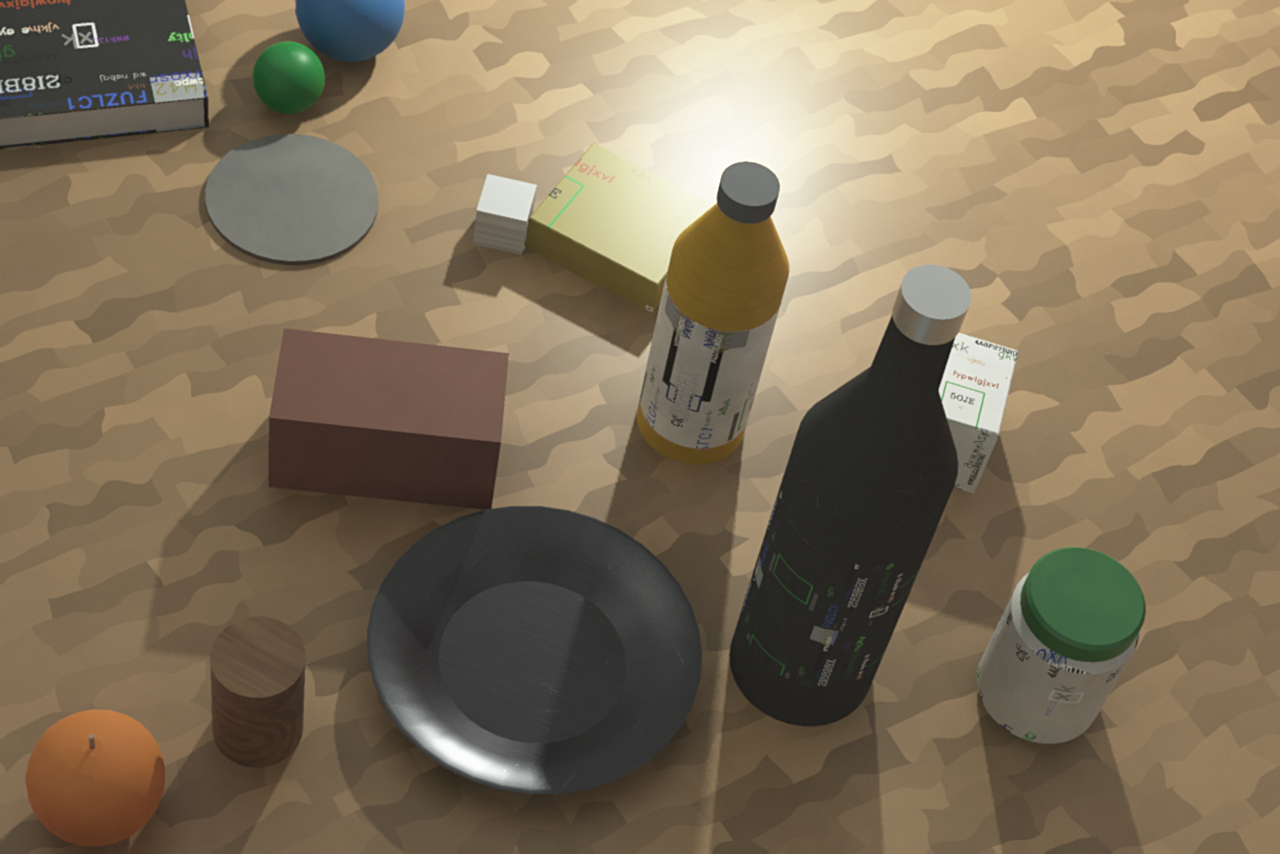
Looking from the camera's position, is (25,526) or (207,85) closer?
(25,526)

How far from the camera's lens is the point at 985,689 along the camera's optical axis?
118.6cm

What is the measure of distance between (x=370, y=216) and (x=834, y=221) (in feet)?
0.920

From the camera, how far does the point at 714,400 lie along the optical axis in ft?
4.010

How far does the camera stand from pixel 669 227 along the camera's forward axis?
4.380ft

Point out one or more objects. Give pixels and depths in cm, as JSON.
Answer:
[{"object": "bottle", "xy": [853, 518], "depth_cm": 103.2}]

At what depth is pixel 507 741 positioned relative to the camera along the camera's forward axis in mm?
1143

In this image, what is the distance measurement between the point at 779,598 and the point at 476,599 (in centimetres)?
17.4

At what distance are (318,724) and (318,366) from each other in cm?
18.8

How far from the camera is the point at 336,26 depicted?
4.502 ft

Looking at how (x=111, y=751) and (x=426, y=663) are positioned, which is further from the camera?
(x=426, y=663)

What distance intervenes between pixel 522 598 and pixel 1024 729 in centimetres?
26.7

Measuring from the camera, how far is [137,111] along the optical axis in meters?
1.347

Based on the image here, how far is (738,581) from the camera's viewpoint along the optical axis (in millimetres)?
1225

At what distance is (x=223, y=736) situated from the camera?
1.108 metres

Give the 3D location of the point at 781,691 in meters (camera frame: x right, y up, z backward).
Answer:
(0.071, -0.133, -1.156)

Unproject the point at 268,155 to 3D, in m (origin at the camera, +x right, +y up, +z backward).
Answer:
(-0.220, 0.161, -1.358)

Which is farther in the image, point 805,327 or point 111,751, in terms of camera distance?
point 805,327
